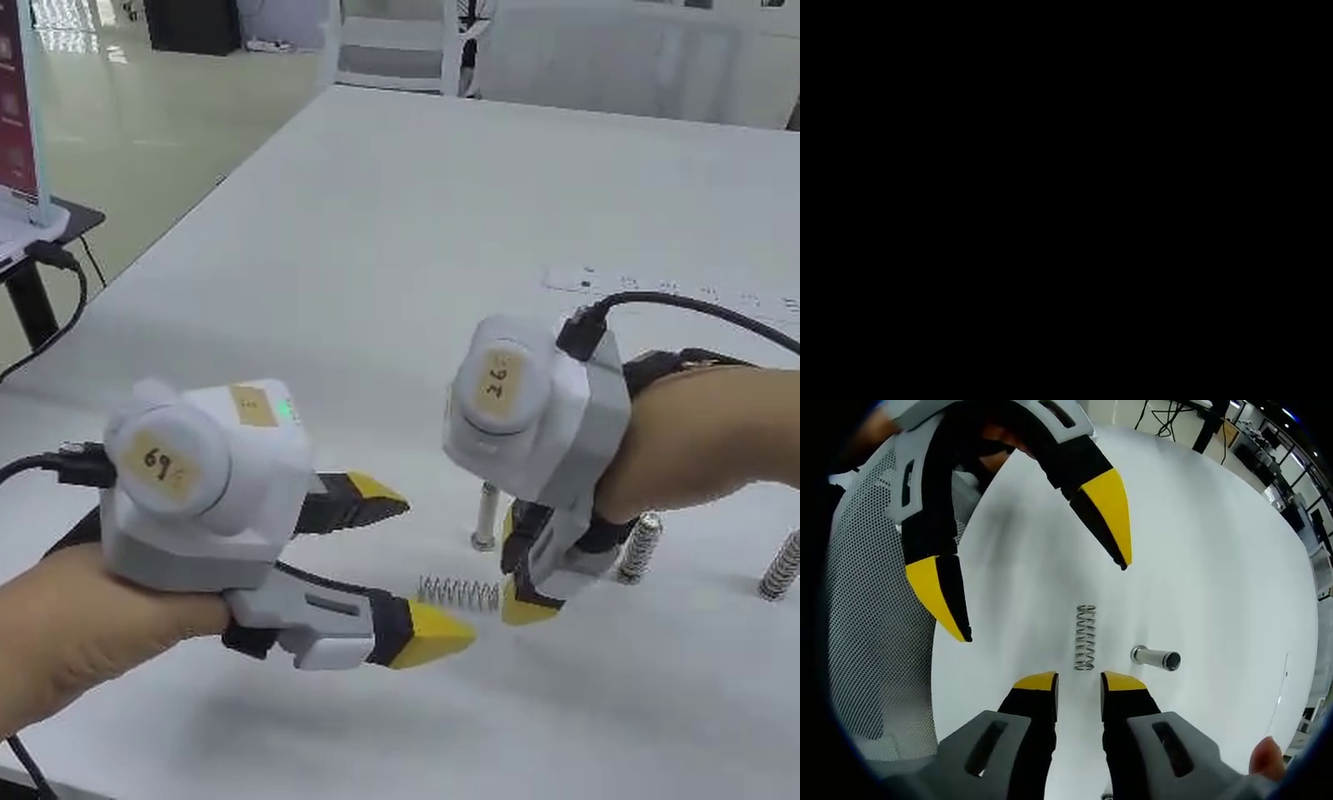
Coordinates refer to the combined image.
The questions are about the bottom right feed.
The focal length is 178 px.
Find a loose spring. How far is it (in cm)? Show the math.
Pixel: (1085, 637)
Edges: (1084, 670), (1086, 604)
Span in pixels = sqrt((1086 - 1084)^2 + (670 - 604)^2) = 66 px
True span: about 5.5 cm
Distance = focal length * true span / span in pixels = 178 * 5.5 / 66 = 14.8 cm
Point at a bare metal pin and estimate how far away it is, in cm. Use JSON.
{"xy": [1157, 659], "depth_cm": 9.3}
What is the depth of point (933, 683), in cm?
12.9
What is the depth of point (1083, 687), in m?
0.132
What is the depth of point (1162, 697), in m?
0.127
